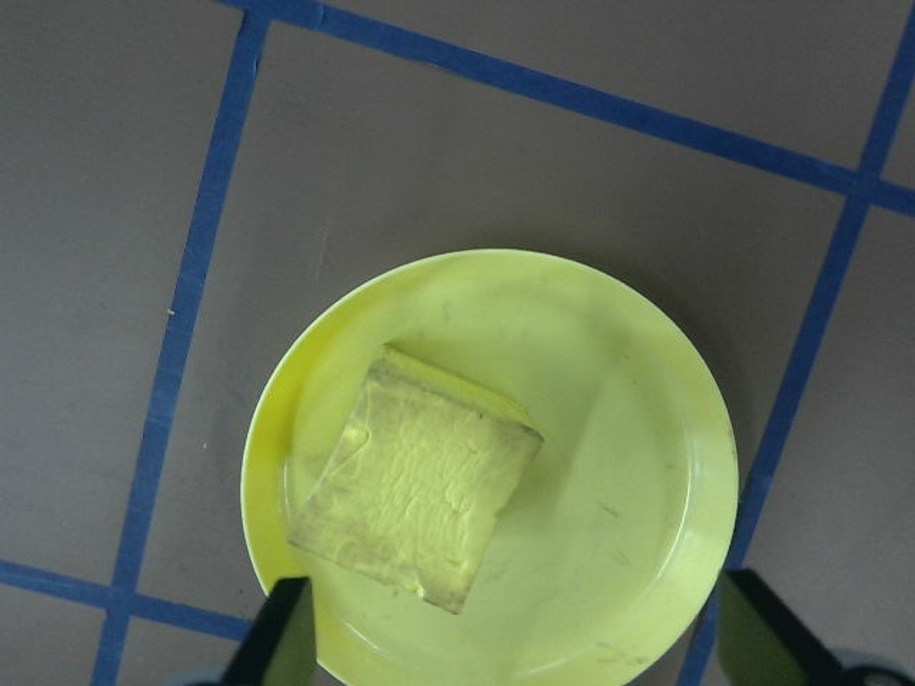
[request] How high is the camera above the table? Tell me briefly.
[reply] The camera is 0.254 m above the table.
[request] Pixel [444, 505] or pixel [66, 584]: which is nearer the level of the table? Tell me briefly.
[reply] Of pixel [444, 505] and pixel [66, 584], pixel [66, 584] is lower.
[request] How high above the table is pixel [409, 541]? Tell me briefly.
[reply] Measured up from the table, pixel [409, 541] is at 0.054 m.
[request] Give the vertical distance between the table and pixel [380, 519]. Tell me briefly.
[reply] Relative to the table, the height of pixel [380, 519] is 0.053 m.
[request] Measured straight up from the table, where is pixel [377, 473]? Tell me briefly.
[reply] Measured up from the table, pixel [377, 473] is at 0.052 m.
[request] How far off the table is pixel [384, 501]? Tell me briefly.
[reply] Measured up from the table, pixel [384, 501] is at 0.053 m.
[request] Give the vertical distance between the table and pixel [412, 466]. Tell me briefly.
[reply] Pixel [412, 466] is 0.053 m above the table.
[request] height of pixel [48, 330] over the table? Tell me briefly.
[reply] Measured up from the table, pixel [48, 330] is at 0.000 m.
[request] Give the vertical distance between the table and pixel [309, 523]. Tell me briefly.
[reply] Pixel [309, 523] is 0.051 m above the table.
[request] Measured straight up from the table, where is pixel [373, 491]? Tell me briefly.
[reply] Pixel [373, 491] is 0.053 m above the table.
